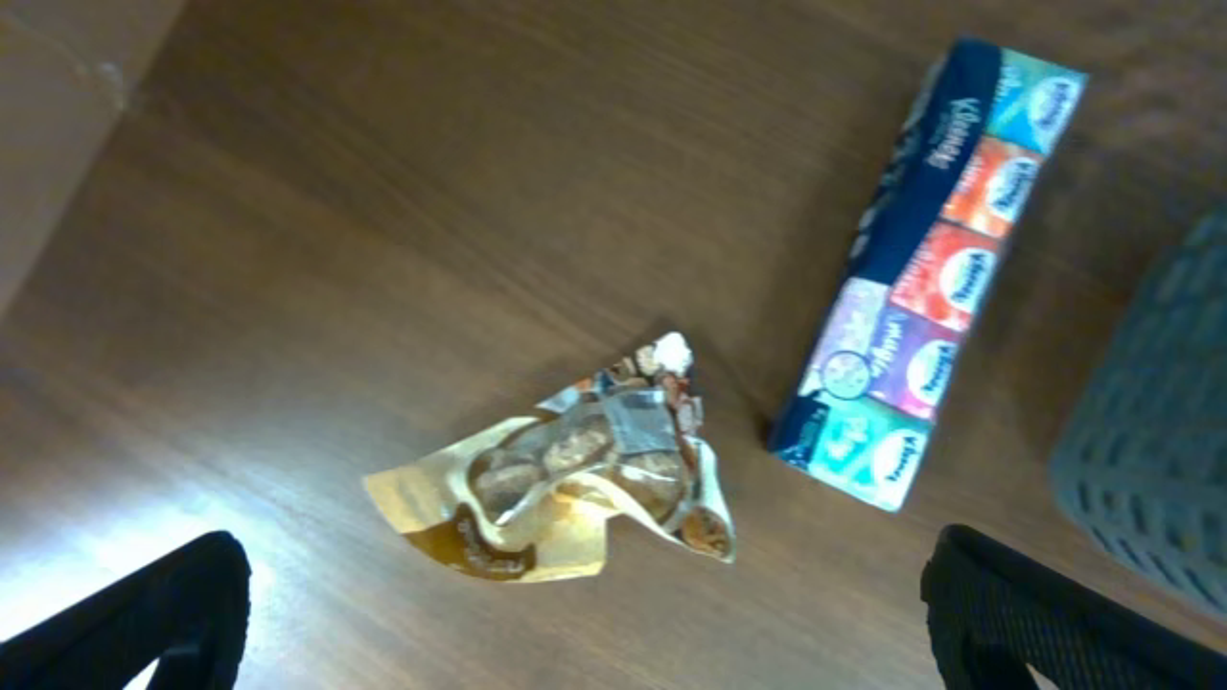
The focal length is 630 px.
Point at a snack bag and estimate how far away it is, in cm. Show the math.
Position in the image: (505, 505)
Endpoints: (449, 566), (705, 444)
Span in the image = sqrt((705 - 449)^2 + (566 - 444)^2) = 284 px
Real span: about 16.3 cm
Distance from the camera = focal length * real span / span in the image = 630 * 16.3 / 284 = 36.2 cm
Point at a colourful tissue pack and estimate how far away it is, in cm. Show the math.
Position in the image: (999, 96)
Endpoints: (829, 483), (1016, 53)
Span in the image = sqrt((1016 - 829)^2 + (483 - 53)^2) = 469 px
Real span: about 26.5 cm
Distance from the camera = focal length * real span / span in the image = 630 * 26.5 / 469 = 35.6 cm
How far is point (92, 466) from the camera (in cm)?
43.4
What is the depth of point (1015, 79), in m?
0.34
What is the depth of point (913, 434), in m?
0.34
